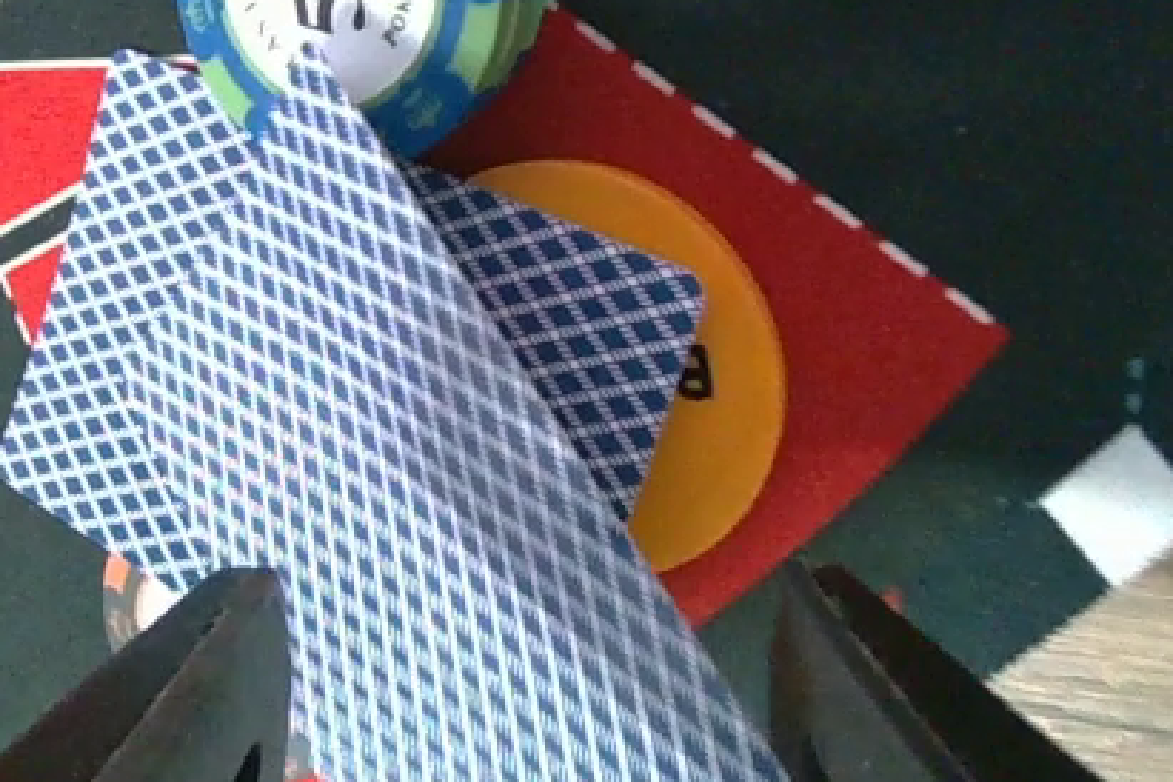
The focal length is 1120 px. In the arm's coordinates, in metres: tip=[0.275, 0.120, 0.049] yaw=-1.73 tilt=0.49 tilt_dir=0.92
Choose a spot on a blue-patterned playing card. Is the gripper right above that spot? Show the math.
Blue-patterned playing card: pixel (523, 729)
Where the gripper would land: (545, 611)
Error right in the picture: about -0.001 m
Error up in the picture: about -0.011 m
Picture right, in the arm's axes = (cos(yaw), sin(yaw)) = (cos(-1.73), sin(-1.73)) = (-0.159, -0.987)
Picture up, in the arm's axes = (-sin(yaw), cos(yaw)) = (0.987, -0.159)
Move = error right * picture right + error up * picture up = -0.001 * (-0.159, -0.987) + (-0.011) * (0.987, -0.159) = (-0.011, 0.003) m
New position = tip + move = (0.275, 0.120) + (-0.011, 0.003) = (0.264, 0.123) m
Distance to move = sqrt((-0.011)^2 + 0.003^2) = 0.011 m
Lined up (within 0.02 m)? 0.011 < 0.02, so yes
